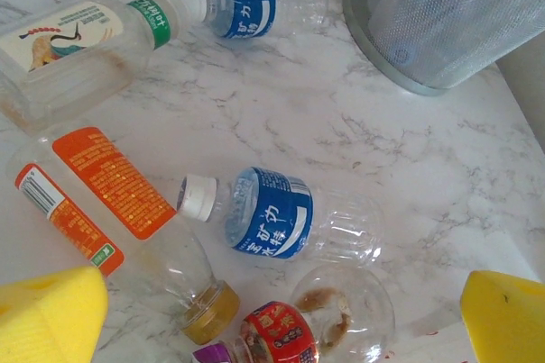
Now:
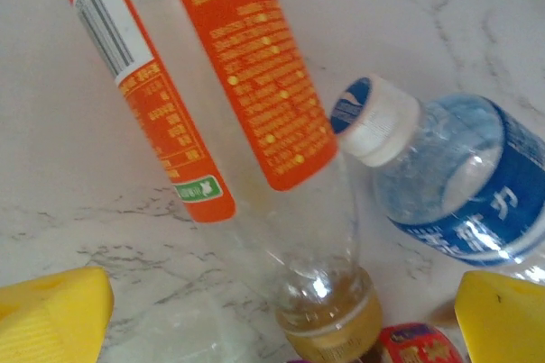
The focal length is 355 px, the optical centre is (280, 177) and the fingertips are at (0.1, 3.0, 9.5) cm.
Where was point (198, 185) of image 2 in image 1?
[101, 251]
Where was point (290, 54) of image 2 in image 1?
[133, 177]
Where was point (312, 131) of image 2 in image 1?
[153, 208]
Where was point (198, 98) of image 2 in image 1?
[91, 209]
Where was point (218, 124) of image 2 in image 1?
[103, 217]
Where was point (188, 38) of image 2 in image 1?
[79, 184]
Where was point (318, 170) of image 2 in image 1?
[161, 225]
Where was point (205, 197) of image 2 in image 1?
[107, 256]
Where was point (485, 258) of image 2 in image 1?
[286, 247]
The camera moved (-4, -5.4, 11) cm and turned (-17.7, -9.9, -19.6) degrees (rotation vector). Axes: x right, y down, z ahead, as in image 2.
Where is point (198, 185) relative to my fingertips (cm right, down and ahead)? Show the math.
Same point in image 1: (101, 251)
Lens distortion: small
With the camera's turn undone = (101, 251) rotated by (17.7, 9.9, 19.6) degrees = (175, 90)
Parallax in y = 90 - 185 = -95 px
Pixels from centre = 90 - 177 = -87 px
Depth = (focal length × move down - pixels from centre × move ahead) / parallax = (355 × (-5.4) - (-87) × 11) / (-95) = (-1917 - (-957)) / (-95) = -960 / (-95) = 10.1 cm
Right of the camera = (x - centre x) × depth / focal length = (198 - 280) × 10.1 / 355 = -2.3 cm
Down from the camera = (y - centre y) × depth / focal length = (185 - 177) × 10.1 / 355 = 0.2 cm
From the fingertips = (right, down, depth) - fingertips = (-2.3, 0.2, 10.1) - (0.1, 3.0, 9.5) = (-2.4, -2.8, 0.6) cm
Would the fingertips close on that exact spot? no
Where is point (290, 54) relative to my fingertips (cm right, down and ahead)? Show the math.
Same point in image 1: (133, 177)
Lens distortion: small
With the camera's turn undone = (133, 177) rotated by (17.7, 9.9, 19.6) degrees = (220, 28)
Parallax in x = 220 - 290 = -70 px
Pixels from centre = 220 - 280 = -60 px
Depth = (focal length × move right - pixels from centre × move ahead) / parallax = (355 × (-4) - (-60) × 11) / (-70) = (-1420 - (-660)) / (-70) = -760 / (-70) = 10.9 cm
Right of the camera = (x - centre x) × depth / focal length = (290 - 280) × 10.9 / 355 = 0.3 cm
Down from the camera = (y - centre y) × depth / focal length = (54 - 177) × 10.9 / 355 = -3.8 cm
From the fingertips = (right, down, depth) - fingertips = (0.3, -3.8, 10.9) - (0.1, 3.0, 9.5) = (0.2, -6.8, 1.4) cm
Would the fingertips close on that exact spot? no
